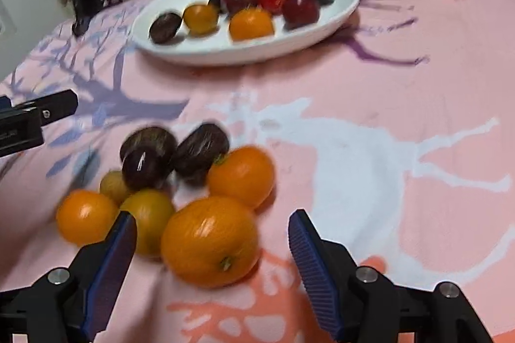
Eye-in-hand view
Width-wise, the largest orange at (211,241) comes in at 0.046 m.
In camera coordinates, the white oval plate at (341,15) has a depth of 0.221 m.
